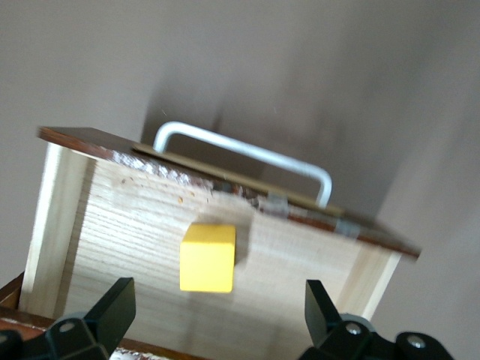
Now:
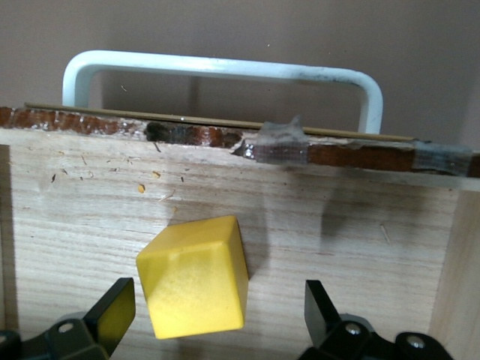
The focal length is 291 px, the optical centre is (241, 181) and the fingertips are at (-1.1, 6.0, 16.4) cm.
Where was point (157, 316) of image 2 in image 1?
[183, 278]
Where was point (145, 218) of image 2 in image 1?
[177, 218]
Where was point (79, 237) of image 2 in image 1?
[130, 221]
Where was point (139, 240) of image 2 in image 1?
[170, 231]
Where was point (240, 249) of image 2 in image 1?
[234, 249]
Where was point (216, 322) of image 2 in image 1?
[217, 287]
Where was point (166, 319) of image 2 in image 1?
[187, 280]
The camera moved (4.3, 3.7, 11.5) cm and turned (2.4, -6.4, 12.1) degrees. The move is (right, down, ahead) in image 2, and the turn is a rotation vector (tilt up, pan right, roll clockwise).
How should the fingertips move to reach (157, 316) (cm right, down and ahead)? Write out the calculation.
In image 1: (183, 278)
Lens distortion: small
Corrected for the turn = (183, 278) rotated by (-2.4, 6.4, -12.1) degrees = (238, 297)
Disparity in x = 238 - 157 = 81 px
Pixels from centre = 238 - 241 = -3 px
Depth = (focal length * move right - pixels from centre * move ahead) / disparity = (291 * 4.3 - (-3) * 11.5) / 81 = (1251.3 - (-34.5)) / 81 = 1285.8 / 81 = 15.9 cm
Right of the camera = (x - centre x) * depth / focal length = (157 - 241) * 15.9 / 291 = -4.6 cm
Down from the camera = (y - centre y) * depth / focal length = (316 - 181) * 15.9 / 291 = 7.4 cm
Offset = (right, down, depth) - fingertips = (-4.6, 7.4, 15.9) - (-1.1, 6.0, 16.4) = (-3.5, 1.4, -0.5) cm
Between the fingers? maybe
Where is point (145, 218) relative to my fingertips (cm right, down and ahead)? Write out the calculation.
In image 1: (177, 218)
Lens distortion: small
Corrected for the turn = (177, 218) rotated by (-2.4, 6.4, -12.1) degrees = (220, 239)
Disparity in x = 220 - 145 = 75 px
Pixels from centre = 220 - 241 = -21 px
Depth = (focal length * move right - pixels from centre * move ahead) / disparity = (291 * 4.3 - (-21) * 11.5) / 75 = (1251.3 - (-241.5)) / 75 = 1492.8 / 75 = 19.9 cm
Right of the camera = (x - centre x) * depth / focal length = (145 - 241) * 19.9 / 291 = -6.6 cm
Down from the camera = (y - centre y) * depth / focal length = (218 - 181) * 19.9 / 291 = 2.5 cm
Offset = (right, down, depth) - fingertips = (-6.6, 2.5, 19.9) - (-1.1, 6.0, 16.4) = (-5.5, -3.5, 3.5) cm
Between the fingers? no
